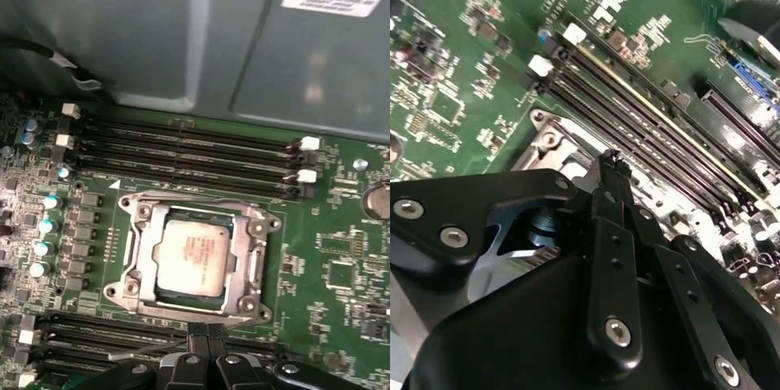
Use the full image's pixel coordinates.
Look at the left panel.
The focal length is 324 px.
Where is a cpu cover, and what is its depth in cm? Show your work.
Position in the image: (249, 259)
Endpoints: (125, 250), (262, 266)
Apparent span = √((262 − 125)² + (266 − 250)²) = 138 px
True span ≈ 8.4 cm
Depth = focal length × true span ÷ apparent span = 324 × 8.4 ÷ 138 = 19.7 cm
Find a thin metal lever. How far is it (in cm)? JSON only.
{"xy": [190, 199], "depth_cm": 20.1}
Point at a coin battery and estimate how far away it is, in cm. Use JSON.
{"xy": [382, 200], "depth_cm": 20.0}
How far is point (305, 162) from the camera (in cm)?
19.2
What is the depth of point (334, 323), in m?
0.20
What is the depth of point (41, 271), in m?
0.19
